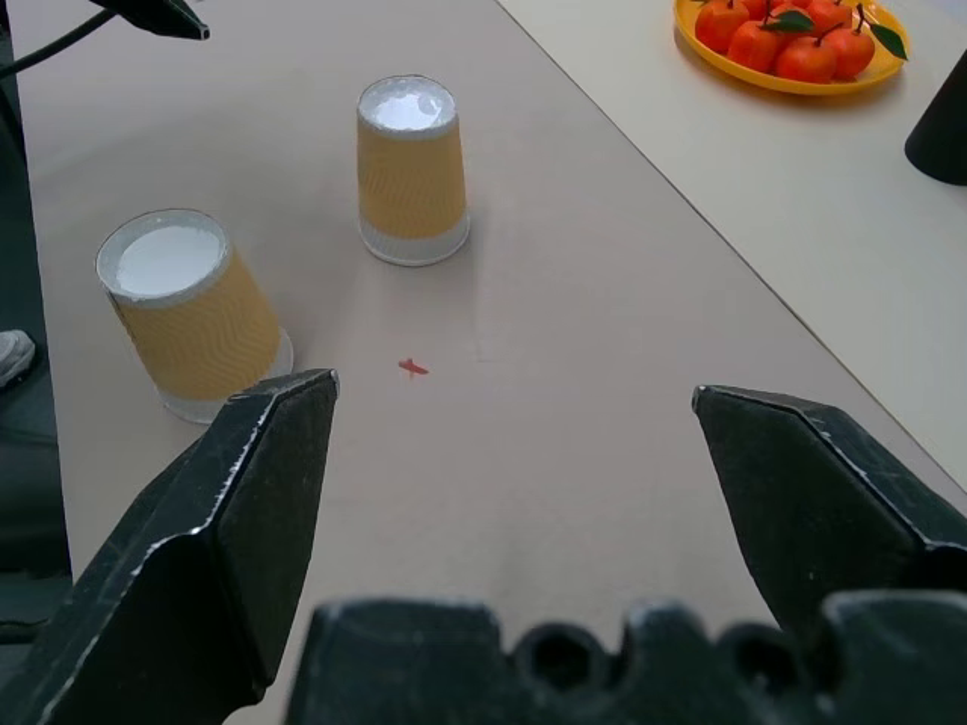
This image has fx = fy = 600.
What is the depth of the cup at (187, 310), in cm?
24.7
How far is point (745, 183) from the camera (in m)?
0.413
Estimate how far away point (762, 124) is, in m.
0.452
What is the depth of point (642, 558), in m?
0.262
